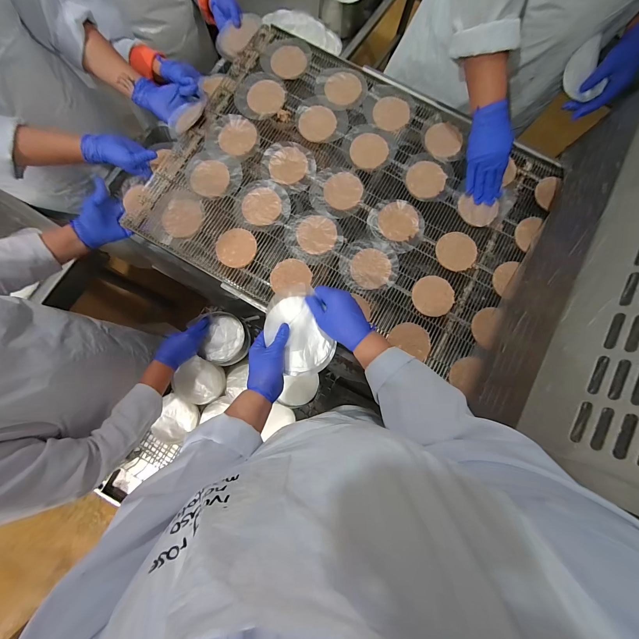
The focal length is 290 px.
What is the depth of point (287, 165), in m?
0.642
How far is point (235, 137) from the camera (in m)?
0.649
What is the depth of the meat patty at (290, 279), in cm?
59.7
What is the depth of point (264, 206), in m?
0.622
